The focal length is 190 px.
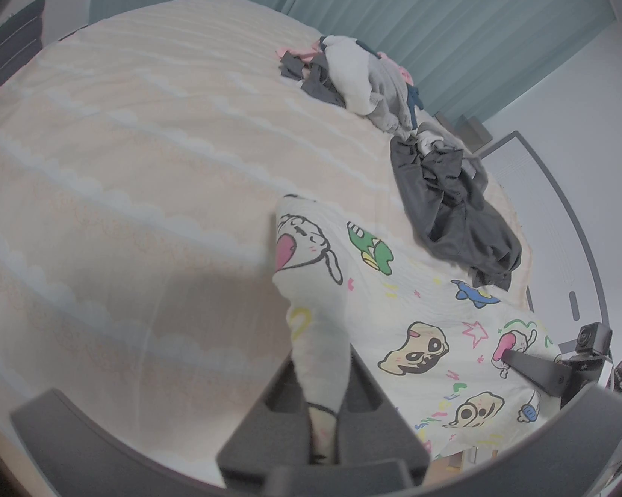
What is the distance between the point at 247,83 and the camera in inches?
8.26

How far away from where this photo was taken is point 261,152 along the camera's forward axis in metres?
0.180

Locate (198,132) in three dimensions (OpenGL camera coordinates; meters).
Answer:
(-0.109, 0.108, -0.152)

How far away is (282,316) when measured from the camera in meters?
0.135

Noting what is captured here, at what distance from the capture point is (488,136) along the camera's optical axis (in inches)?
40.53

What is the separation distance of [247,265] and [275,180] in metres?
0.086

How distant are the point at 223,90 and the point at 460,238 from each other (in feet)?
1.255

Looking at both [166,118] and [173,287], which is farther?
[166,118]

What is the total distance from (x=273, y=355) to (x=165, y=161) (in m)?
0.170

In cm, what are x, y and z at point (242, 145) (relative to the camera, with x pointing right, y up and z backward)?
(-6.9, 10.0, -17.1)

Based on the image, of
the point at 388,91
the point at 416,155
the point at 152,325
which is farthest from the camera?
the point at 416,155

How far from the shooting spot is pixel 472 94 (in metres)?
0.928

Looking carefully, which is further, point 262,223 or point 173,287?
point 262,223

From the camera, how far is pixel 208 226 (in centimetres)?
13.2

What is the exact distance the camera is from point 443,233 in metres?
0.245

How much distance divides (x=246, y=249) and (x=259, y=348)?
7.0 cm

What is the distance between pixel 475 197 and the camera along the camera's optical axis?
0.310 meters

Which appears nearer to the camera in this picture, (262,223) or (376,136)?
(262,223)

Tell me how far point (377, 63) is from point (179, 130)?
379 mm

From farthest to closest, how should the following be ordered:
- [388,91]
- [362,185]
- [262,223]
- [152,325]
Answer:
[388,91] > [362,185] > [262,223] > [152,325]

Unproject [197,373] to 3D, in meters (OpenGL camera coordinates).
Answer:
(-0.068, -0.075, -0.096)

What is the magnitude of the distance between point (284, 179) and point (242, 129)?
74 millimetres

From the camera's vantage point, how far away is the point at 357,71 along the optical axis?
0.836 feet
